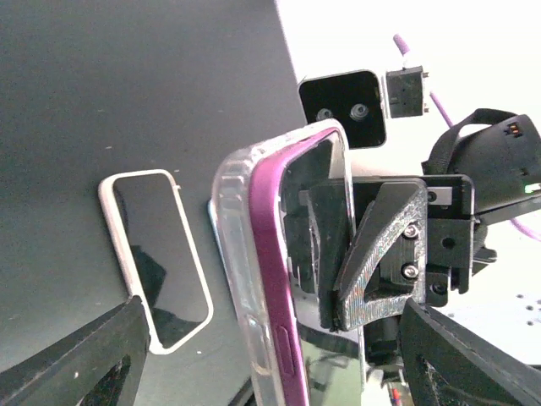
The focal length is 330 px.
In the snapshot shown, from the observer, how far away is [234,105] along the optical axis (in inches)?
19.04

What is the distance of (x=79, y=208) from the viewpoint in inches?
9.48

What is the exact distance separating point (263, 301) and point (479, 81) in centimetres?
80.5

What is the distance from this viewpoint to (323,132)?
0.105 metres

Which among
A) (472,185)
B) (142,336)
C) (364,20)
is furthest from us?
(364,20)

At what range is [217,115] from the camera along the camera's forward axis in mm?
437

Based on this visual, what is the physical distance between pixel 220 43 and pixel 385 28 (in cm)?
45.8

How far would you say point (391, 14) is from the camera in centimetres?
74.2

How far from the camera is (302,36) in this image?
829mm

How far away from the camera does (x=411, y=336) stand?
0.287ft

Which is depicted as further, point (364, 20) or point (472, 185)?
point (364, 20)

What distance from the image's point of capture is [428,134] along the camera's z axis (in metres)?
0.742

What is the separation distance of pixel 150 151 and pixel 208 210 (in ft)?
0.301

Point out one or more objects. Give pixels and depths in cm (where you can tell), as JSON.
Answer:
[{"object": "clear phone case", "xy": [238, 280]}, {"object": "white-edged phone", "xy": [156, 255], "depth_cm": 28.2}, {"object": "purple phone", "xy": [272, 245], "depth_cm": 7.3}]

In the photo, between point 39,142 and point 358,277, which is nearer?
point 358,277

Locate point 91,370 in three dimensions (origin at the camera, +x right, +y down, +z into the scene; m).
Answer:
(-0.037, 0.034, 0.068)

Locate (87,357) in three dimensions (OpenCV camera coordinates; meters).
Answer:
(-0.037, 0.031, 0.066)

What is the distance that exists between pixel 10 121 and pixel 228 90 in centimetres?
30.7
